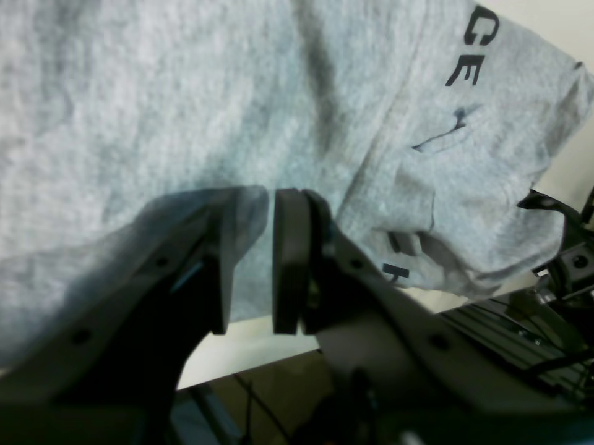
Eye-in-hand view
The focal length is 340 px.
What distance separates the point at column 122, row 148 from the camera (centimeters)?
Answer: 10.0 centimetres.
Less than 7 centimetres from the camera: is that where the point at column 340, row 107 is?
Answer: No.
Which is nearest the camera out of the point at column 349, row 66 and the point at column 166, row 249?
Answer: The point at column 166, row 249.
